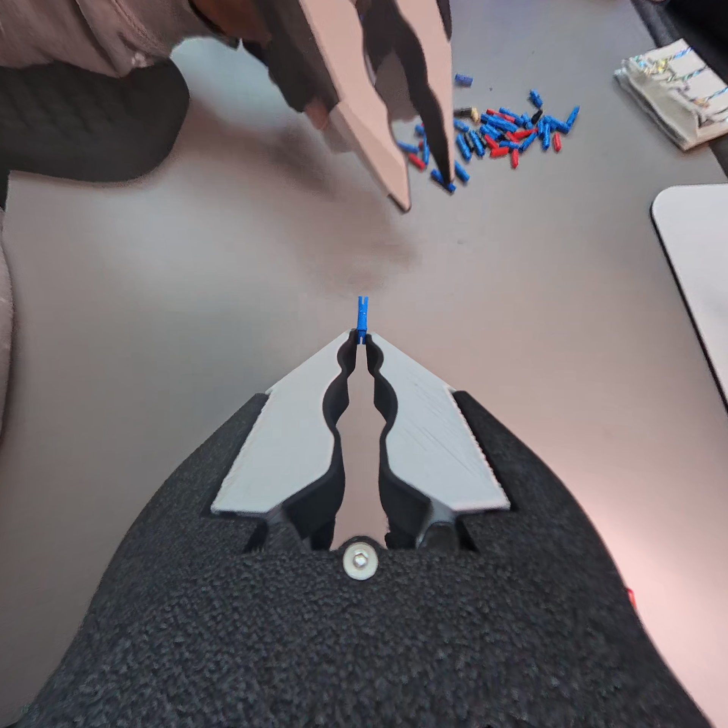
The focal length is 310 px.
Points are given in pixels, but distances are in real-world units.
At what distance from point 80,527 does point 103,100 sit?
0.940ft

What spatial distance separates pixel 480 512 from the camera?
0.063 meters

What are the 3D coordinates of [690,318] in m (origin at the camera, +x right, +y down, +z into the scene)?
(0.250, -0.035, 0.234)

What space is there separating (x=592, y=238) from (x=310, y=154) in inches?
9.28

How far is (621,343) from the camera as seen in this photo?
22.4cm

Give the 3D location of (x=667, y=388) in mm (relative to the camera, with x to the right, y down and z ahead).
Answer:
(216, 17, 218)

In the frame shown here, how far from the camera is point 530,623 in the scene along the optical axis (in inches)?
1.76

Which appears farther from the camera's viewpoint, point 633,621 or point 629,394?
point 629,394

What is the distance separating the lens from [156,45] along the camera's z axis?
0.674ft

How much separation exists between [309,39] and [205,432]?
20.6cm

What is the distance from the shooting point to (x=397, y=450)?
0.252 ft

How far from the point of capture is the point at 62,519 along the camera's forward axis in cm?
16.9

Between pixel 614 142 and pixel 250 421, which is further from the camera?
pixel 614 142

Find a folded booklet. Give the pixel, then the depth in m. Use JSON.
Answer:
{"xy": [677, 98], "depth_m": 0.269}

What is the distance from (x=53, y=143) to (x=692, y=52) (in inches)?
21.88

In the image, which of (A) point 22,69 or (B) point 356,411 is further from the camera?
(A) point 22,69

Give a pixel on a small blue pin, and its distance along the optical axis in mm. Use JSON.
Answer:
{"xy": [361, 317], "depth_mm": 151}

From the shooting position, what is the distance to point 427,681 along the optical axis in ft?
0.130

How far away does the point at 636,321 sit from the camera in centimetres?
22.9
